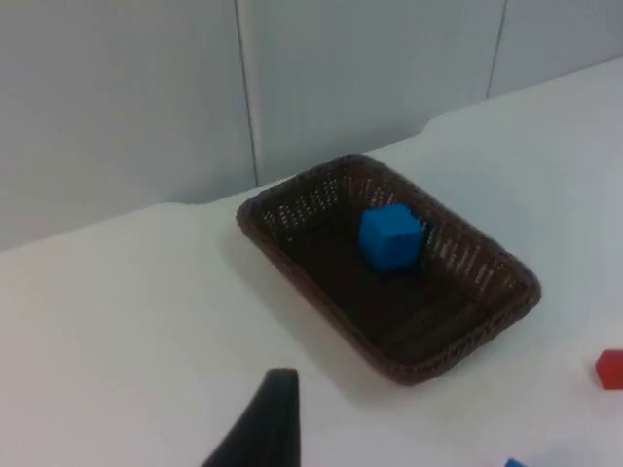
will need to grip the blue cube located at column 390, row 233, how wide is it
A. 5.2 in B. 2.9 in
B

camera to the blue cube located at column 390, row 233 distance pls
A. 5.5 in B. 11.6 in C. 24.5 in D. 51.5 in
C

